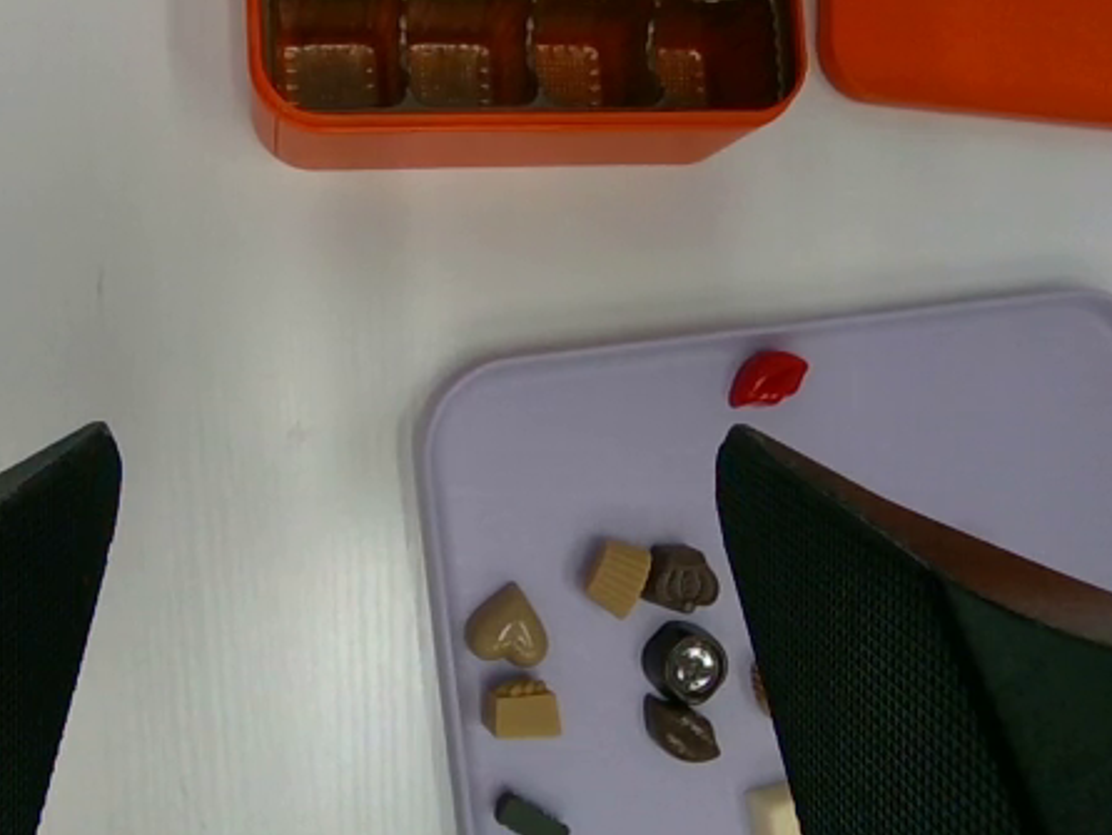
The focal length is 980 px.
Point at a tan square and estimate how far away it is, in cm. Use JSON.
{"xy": [522, 709], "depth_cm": 33.3}
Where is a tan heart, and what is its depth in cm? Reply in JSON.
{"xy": [509, 621], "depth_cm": 34.3}
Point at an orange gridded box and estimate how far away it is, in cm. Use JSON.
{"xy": [280, 120], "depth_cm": 30.1}
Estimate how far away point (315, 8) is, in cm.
34.0
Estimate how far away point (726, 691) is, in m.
0.363
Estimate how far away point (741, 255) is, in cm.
37.8
